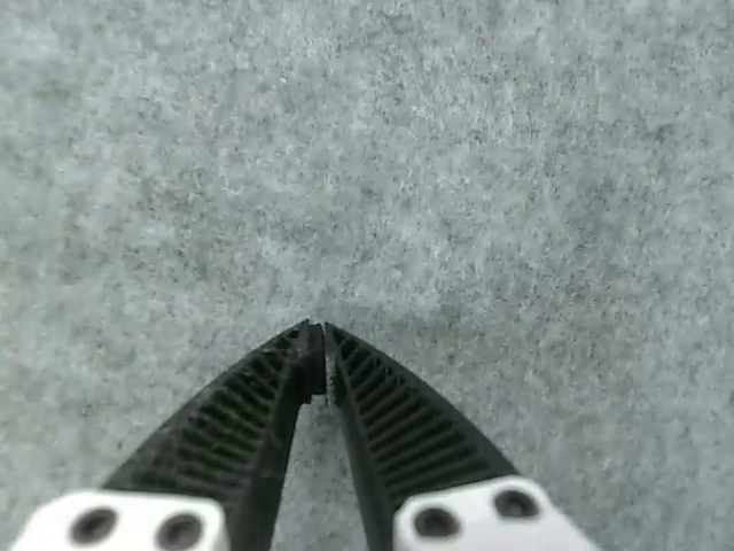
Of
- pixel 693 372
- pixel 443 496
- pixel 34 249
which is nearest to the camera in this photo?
pixel 443 496

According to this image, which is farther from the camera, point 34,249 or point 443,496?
point 34,249

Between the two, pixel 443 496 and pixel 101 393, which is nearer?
pixel 443 496

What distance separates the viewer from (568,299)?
0.150 m

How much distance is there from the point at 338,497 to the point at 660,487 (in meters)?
0.093

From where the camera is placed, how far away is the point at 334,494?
13.6 cm

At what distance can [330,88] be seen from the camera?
144 mm

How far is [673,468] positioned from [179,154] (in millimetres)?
164

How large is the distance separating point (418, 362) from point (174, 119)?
0.299ft

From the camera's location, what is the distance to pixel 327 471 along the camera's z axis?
0.136 m

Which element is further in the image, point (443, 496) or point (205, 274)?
point (205, 274)

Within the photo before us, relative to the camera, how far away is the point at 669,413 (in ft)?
0.499

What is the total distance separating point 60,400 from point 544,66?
0.159 metres

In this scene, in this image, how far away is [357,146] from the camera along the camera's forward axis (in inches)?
5.67

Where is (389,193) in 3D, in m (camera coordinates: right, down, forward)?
(0.008, -0.020, 0.144)

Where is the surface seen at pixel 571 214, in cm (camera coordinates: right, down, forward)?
(6.1, -1.5, 15.2)

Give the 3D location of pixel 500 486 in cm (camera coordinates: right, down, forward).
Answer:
(2.1, 3.3, 7.9)

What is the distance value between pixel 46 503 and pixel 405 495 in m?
0.097

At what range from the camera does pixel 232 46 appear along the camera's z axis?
14.1cm

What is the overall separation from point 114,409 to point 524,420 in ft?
0.355

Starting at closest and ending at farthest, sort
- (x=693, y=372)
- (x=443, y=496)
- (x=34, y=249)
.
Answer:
(x=443, y=496)
(x=34, y=249)
(x=693, y=372)

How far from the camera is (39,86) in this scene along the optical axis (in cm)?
13.3

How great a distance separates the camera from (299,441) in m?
0.136
